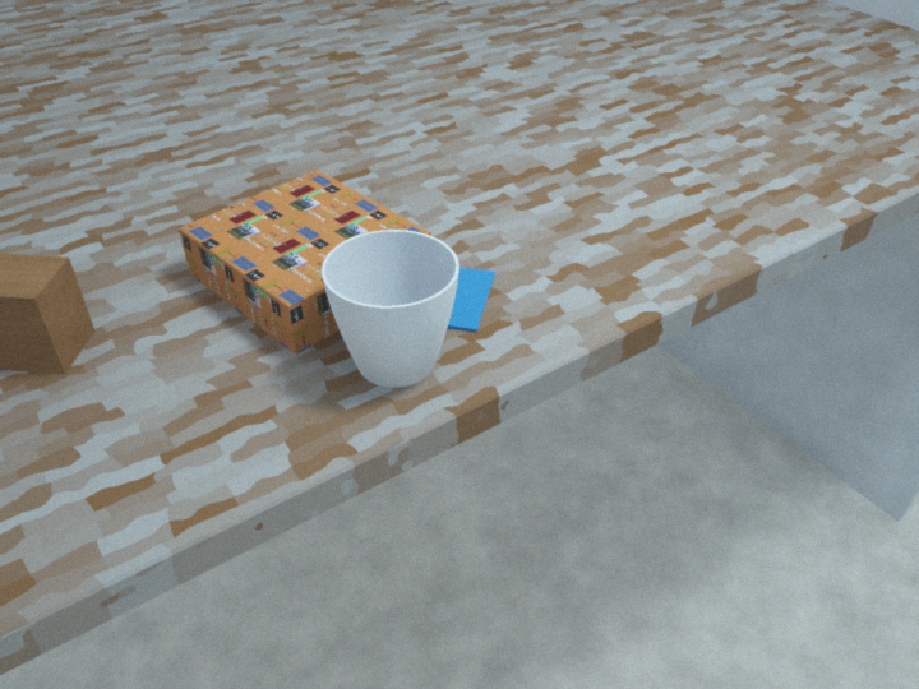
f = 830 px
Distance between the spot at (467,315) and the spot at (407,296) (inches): 2.1
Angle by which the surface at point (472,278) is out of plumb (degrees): 90
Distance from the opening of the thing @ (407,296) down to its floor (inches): 3.0
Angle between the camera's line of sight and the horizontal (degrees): 40
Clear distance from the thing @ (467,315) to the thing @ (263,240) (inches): 0.7
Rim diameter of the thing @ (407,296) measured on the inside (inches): 3.2
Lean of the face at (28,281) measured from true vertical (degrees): 90
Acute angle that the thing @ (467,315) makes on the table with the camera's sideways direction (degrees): 78
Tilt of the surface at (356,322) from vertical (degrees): 8
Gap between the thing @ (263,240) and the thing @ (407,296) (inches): 0.6
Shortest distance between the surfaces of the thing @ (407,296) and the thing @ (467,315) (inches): 0.7
